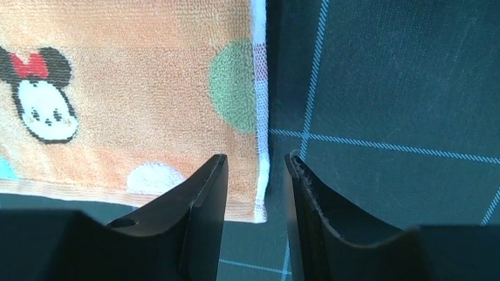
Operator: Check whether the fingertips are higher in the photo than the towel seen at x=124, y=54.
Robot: no
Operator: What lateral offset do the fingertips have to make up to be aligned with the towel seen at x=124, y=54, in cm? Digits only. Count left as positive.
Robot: 6.6
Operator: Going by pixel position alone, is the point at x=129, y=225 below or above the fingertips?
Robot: below
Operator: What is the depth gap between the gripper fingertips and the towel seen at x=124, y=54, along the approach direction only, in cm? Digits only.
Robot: 5.4
